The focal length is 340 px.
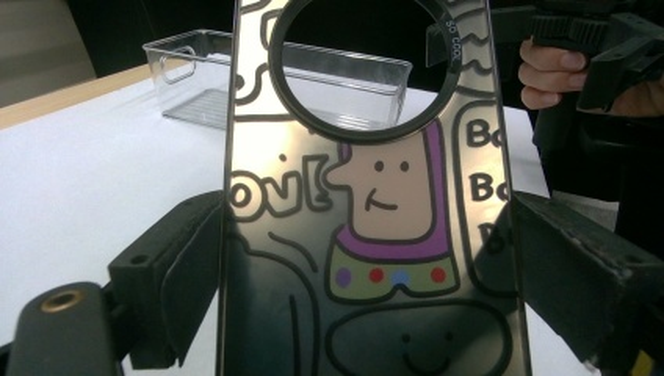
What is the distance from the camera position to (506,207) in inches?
3.19

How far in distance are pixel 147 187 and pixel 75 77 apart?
1.649m

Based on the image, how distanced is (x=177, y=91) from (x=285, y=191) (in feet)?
1.050

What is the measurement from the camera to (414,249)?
0.079 meters

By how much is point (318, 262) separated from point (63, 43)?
1841 millimetres

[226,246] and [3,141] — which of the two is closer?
[226,246]

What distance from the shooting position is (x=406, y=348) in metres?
0.076

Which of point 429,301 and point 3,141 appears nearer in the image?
point 429,301

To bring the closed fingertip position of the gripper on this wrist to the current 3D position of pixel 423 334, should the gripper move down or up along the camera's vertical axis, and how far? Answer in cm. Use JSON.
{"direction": "down", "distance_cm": 2.5}

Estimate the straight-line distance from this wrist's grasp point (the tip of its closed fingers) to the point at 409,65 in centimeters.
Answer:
27.5

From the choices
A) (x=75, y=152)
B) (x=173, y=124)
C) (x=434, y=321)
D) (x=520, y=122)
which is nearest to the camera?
(x=434, y=321)

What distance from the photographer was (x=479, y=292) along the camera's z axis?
0.078 m

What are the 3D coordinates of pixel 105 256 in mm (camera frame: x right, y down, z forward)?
(-142, 42, 211)

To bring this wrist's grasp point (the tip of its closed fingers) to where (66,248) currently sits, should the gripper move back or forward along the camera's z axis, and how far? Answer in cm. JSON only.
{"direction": "forward", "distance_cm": 10.0}

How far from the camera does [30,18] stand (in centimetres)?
127.4

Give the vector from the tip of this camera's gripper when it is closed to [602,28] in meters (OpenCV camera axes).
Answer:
(0.144, -0.099, 0.079)

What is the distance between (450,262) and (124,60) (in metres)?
1.480

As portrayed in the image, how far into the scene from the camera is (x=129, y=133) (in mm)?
337

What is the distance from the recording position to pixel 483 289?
7.8 centimetres

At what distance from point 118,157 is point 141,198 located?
72 mm

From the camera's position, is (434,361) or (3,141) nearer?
(434,361)

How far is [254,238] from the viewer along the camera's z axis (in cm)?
7.9

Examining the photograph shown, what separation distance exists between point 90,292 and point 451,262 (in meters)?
0.073

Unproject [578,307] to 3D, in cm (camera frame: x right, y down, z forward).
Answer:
(4.7, 2.3, 6.5)

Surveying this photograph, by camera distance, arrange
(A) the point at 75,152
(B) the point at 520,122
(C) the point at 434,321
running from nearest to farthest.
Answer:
(C) the point at 434,321, (A) the point at 75,152, (B) the point at 520,122

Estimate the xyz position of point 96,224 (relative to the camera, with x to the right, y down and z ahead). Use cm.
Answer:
(-16.3, 2.5, 23.3)

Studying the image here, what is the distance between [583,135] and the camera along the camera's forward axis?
32.1cm
